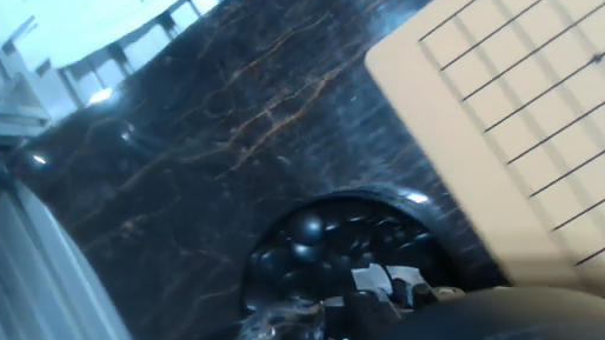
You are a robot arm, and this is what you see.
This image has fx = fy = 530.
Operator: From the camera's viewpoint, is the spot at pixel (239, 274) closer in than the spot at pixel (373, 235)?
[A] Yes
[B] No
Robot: [B] No
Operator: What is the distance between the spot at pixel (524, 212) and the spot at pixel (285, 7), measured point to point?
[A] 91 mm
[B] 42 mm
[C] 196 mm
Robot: [C] 196 mm
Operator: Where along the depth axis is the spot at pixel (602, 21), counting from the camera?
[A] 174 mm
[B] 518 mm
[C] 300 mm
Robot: [C] 300 mm
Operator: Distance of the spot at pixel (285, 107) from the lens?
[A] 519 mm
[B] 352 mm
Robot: [B] 352 mm
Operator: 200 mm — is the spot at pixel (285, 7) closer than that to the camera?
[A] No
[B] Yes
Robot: [A] No
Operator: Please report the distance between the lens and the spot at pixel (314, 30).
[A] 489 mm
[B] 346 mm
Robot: [B] 346 mm
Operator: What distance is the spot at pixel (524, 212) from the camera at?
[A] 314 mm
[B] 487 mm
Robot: [A] 314 mm
